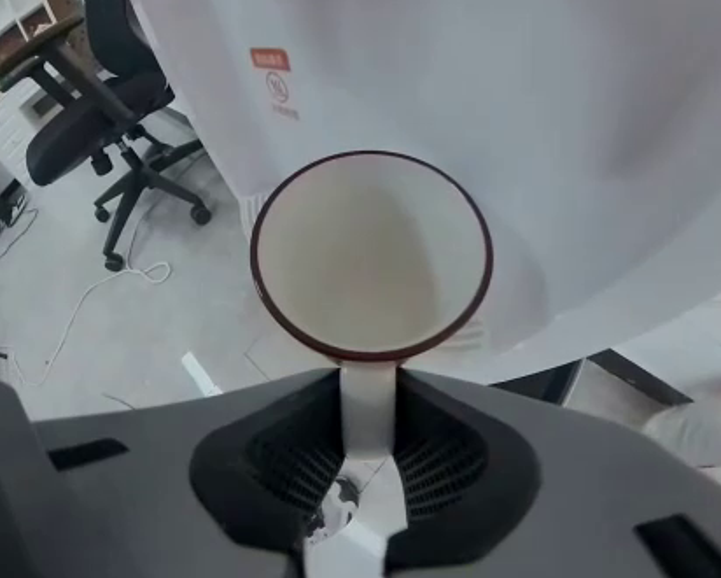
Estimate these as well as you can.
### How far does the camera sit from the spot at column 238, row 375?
644 millimetres

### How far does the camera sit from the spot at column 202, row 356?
670 millimetres

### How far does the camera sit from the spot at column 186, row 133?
1018 millimetres

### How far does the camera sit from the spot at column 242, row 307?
697 millimetres

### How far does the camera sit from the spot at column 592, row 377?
519 millimetres

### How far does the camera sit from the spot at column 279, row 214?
95 millimetres

